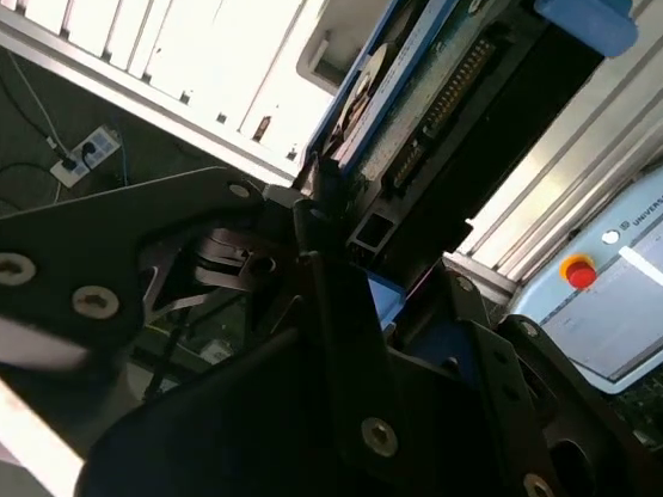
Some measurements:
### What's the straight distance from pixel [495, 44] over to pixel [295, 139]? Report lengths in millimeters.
They're about 407 mm apart.

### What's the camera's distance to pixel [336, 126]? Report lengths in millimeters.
Depth: 182 mm.

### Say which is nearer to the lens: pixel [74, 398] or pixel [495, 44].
Should be pixel [74, 398].

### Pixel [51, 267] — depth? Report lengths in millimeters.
The depth is 69 mm.

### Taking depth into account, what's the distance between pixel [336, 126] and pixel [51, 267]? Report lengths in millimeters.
130 mm or so.

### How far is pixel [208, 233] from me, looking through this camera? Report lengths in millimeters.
It's roughly 98 mm from the lens.

